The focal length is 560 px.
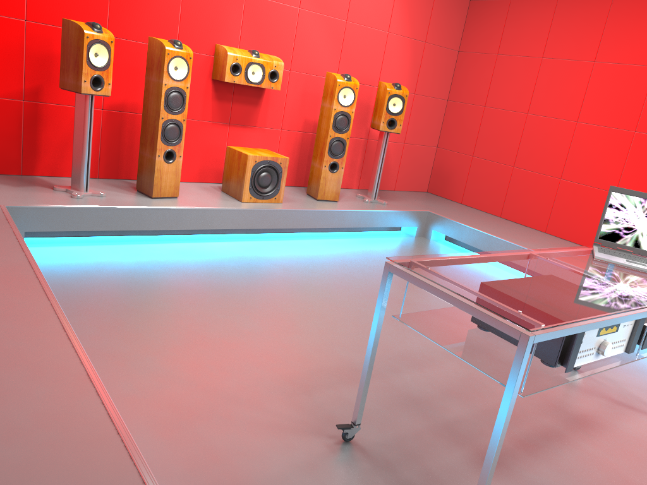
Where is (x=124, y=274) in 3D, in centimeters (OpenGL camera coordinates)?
(-110, -18, -311)

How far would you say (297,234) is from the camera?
4530mm

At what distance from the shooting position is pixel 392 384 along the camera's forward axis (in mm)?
2430

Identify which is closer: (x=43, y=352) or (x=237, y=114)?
(x=43, y=352)

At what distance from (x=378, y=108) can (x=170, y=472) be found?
3851mm

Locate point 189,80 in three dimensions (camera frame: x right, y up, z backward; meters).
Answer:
(-0.89, 1.08, -3.73)

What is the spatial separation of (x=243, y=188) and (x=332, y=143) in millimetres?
904

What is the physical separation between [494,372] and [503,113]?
169 inches

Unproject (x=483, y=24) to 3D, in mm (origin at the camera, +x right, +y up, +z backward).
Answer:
(1583, 2166, -5559)

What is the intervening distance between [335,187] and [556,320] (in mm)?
3344

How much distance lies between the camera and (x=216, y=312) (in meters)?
2.84

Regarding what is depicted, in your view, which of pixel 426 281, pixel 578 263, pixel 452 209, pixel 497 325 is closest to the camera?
pixel 497 325

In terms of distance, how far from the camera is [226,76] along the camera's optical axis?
4190 mm

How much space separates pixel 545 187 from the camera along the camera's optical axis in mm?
5063

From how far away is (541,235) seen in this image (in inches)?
195

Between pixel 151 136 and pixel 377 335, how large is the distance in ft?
8.24

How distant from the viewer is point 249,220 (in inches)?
159

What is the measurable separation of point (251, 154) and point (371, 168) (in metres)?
1.82

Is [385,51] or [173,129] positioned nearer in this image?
[173,129]

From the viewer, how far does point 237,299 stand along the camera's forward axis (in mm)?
3047

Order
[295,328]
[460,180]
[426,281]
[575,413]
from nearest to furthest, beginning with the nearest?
[426,281], [575,413], [295,328], [460,180]

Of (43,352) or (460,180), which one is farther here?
(460,180)

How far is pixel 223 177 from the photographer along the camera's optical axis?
4.40 m
